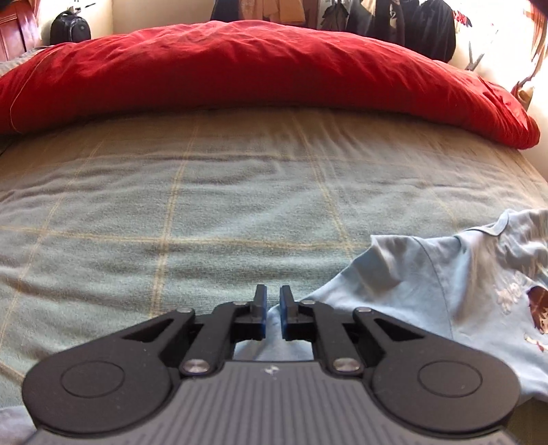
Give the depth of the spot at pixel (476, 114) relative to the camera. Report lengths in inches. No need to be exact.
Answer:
Around 17 in.
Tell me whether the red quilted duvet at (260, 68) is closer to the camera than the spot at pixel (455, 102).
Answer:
yes
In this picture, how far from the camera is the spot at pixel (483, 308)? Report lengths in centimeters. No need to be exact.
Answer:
17 cm from the camera.
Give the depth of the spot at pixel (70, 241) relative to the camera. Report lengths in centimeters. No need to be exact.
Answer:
Around 20 cm.
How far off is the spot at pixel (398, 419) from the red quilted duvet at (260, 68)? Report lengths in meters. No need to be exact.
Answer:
Roughly 0.45 m in a straight line.
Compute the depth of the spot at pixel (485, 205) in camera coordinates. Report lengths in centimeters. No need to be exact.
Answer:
It's about 28 cm away.
